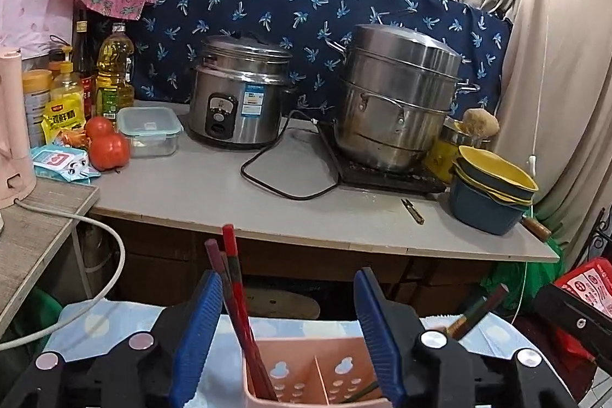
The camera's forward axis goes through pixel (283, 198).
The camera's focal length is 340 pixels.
Q: quick one: x, y, z of the rice cooker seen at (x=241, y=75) from the camera in centimetres? axes x right, y down, z forward.
A: (-10.1, -25.4, 73.0)
